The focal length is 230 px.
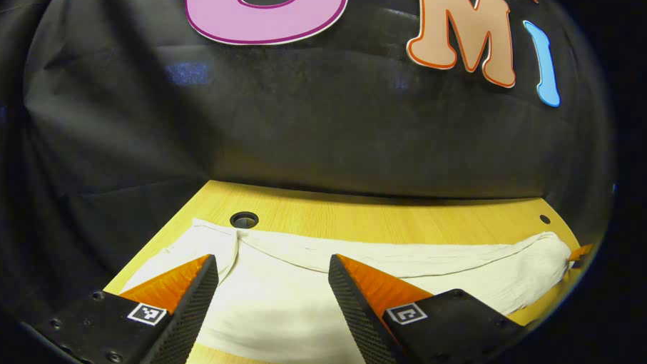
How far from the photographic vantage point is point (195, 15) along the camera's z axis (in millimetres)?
246

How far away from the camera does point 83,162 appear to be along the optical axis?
304 mm

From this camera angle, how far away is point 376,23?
0.935 ft

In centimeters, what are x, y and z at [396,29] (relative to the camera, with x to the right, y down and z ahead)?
(14.2, -28.0, 29.2)

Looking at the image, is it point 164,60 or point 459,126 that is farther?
point 459,126

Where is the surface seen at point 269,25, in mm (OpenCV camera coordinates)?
(-74, -289, 282)

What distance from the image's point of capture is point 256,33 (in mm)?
290

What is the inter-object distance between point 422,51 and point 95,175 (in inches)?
29.76

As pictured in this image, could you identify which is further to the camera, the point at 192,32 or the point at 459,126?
the point at 459,126

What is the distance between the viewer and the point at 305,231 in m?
0.44

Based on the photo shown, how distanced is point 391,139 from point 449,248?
0.28 metres

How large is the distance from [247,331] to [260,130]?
0.40 meters

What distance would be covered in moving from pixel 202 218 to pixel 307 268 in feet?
0.81

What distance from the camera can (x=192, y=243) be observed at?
35.6cm

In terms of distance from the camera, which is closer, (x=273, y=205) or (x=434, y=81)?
(x=434, y=81)

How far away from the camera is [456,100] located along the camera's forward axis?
1.251ft

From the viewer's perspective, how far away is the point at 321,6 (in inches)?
10.42

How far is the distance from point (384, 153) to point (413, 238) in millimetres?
212

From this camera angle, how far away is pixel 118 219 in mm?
401

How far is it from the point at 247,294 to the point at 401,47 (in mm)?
516

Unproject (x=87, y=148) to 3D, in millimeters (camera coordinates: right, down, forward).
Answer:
(-518, -72, 297)
